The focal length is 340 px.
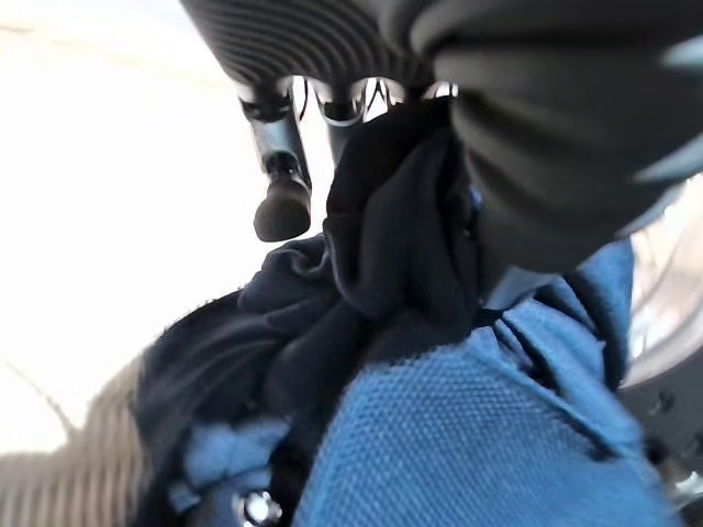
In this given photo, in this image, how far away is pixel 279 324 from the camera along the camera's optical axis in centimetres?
9.7

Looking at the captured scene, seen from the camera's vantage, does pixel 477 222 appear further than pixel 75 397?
No

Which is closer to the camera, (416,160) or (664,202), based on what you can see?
(664,202)

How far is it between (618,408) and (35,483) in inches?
9.24

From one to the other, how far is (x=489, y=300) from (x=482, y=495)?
1.82 inches

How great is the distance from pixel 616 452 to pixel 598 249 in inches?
2.47

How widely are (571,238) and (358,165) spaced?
0.054 meters

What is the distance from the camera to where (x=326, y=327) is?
8.8 cm

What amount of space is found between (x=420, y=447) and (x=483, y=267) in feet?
0.148

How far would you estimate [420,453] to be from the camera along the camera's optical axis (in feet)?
0.260

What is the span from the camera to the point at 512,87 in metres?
0.049

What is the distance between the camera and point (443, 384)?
8.2 cm

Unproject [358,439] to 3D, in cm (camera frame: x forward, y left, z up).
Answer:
(7.6, 0.0, -3.4)

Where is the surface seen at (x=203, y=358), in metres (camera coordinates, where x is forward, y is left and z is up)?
(0.100, 0.045, -0.022)

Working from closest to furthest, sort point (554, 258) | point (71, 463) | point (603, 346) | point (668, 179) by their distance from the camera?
point (668, 179)
point (554, 258)
point (603, 346)
point (71, 463)

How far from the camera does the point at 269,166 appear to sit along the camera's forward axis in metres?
0.119

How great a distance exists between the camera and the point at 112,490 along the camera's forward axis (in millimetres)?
159

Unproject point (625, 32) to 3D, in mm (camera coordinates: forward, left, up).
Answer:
(38, -30, 28)

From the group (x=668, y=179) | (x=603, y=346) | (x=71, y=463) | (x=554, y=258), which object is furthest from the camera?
(x=71, y=463)

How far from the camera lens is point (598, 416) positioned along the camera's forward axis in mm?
95

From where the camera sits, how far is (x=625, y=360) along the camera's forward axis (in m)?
0.107

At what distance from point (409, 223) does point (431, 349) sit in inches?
1.21

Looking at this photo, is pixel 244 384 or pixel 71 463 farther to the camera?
pixel 71 463
